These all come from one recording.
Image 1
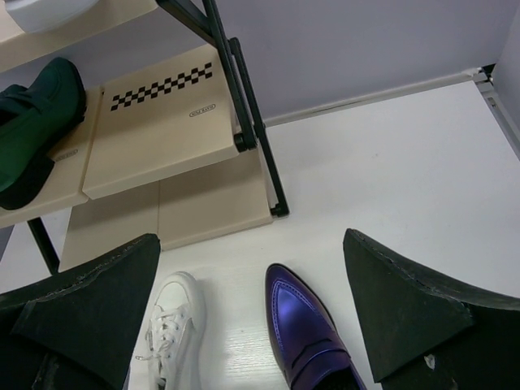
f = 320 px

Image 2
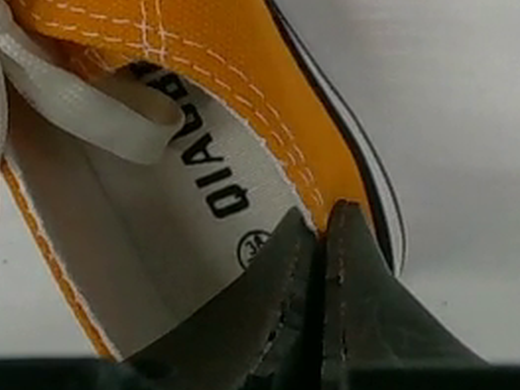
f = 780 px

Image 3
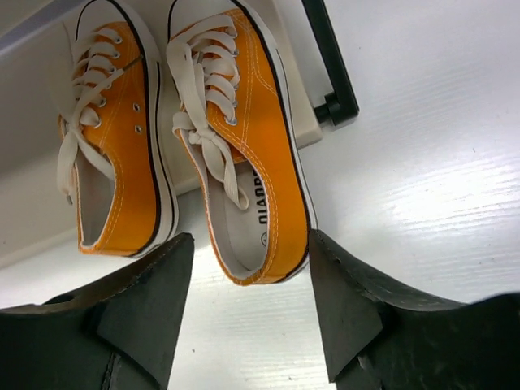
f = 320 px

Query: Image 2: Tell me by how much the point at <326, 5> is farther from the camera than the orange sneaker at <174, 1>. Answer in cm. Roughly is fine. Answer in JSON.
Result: {"value_cm": 4}
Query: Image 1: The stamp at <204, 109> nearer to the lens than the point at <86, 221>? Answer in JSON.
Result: {"value": true}
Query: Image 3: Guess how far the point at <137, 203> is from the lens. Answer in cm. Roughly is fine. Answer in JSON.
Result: {"value_cm": 24}
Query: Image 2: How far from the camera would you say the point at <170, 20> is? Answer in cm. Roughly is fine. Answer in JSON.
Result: {"value_cm": 14}
